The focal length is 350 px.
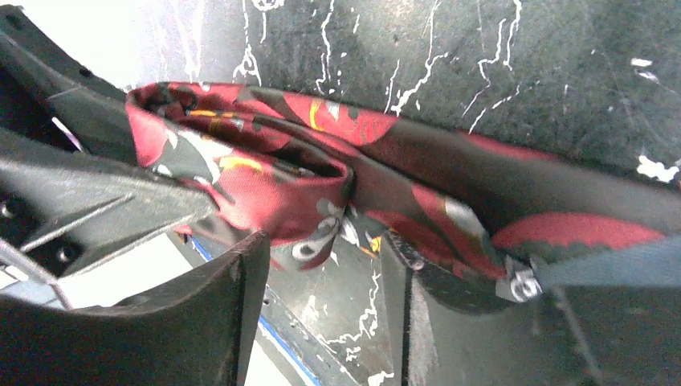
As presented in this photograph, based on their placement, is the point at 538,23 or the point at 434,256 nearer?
the point at 538,23

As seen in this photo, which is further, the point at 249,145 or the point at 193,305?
the point at 249,145

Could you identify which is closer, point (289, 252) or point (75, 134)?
point (289, 252)

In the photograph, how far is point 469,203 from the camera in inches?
4.80

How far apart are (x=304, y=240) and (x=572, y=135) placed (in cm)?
10.3

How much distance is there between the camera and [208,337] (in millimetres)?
81

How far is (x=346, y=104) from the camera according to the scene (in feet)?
0.474

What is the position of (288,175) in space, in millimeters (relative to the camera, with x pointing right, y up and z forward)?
(-20, 8, 134)

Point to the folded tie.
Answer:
[281, 185]

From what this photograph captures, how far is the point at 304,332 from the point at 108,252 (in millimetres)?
163

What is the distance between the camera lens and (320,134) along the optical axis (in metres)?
0.149

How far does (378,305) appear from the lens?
0.626 ft

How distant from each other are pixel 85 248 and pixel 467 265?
0.558 feet

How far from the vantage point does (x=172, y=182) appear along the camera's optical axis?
0.151 m

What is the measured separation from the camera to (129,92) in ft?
0.502

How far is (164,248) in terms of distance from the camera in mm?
471

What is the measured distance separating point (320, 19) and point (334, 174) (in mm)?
61

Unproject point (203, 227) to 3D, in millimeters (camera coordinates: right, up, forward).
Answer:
(-66, -15, 166)
